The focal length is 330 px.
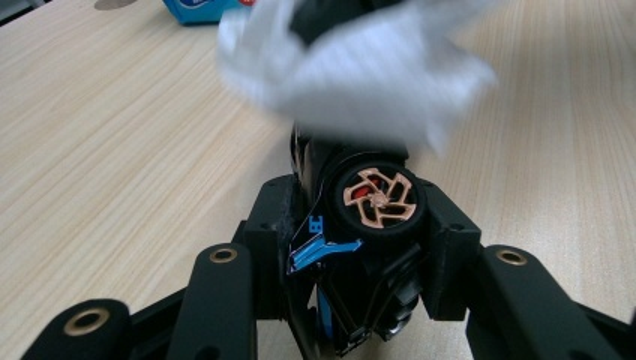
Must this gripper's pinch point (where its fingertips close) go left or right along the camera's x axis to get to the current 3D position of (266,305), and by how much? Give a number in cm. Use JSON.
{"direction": "left", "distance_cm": 2.2}

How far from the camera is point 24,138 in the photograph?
0.208 metres

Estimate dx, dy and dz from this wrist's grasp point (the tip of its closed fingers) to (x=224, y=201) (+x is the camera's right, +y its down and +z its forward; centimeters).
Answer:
(-5.6, 0.3, 4.9)

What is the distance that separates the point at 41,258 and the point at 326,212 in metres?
0.152

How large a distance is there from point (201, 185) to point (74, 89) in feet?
0.508

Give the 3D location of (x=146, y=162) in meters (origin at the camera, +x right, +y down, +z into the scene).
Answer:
(-0.098, -0.010, 0.184)

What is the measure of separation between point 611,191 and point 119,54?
1.103 feet

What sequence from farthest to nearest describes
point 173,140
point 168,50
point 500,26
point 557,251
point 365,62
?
1. point 168,50
2. point 500,26
3. point 173,140
4. point 557,251
5. point 365,62

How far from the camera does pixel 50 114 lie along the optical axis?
0.221 meters

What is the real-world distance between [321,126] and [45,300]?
0.480ft

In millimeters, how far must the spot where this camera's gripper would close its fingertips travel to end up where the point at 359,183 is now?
34

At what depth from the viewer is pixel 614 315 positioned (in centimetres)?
11.5

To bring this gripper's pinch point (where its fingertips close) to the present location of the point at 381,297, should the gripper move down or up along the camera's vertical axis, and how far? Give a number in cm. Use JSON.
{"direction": "down", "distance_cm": 2.0}

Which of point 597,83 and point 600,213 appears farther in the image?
point 597,83

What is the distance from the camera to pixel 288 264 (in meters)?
0.078

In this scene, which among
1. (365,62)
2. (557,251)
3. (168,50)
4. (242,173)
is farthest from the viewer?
(168,50)

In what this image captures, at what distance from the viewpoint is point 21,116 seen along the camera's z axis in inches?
8.81

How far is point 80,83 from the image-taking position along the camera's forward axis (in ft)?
0.798

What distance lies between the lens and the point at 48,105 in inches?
8.99

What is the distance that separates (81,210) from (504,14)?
31.4cm

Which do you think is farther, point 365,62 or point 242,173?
point 242,173

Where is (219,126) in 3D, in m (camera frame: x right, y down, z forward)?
(-0.060, -0.033, 0.198)

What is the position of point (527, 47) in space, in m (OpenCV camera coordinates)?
(0.143, -0.091, 0.220)

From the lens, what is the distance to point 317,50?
0.255ft

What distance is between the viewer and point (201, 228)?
154 millimetres

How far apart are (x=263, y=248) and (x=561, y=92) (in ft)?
0.672

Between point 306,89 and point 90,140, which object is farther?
point 90,140
